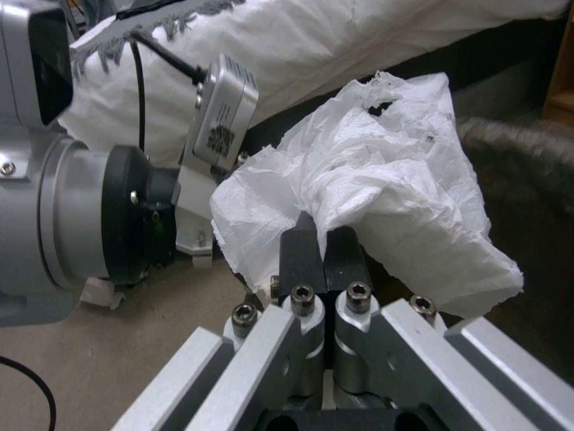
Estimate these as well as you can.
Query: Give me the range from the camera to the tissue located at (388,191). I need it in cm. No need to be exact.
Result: Estimated at 14 centimetres.
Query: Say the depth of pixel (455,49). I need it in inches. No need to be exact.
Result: Pixel (455,49) sits about 30 inches away.
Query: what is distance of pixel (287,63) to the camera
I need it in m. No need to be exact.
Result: The camera is 0.61 metres from pixel (287,63).
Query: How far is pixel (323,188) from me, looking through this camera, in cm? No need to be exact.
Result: Estimated at 15 centimetres.
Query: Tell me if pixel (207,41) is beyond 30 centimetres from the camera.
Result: yes
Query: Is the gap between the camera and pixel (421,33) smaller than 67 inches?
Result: yes
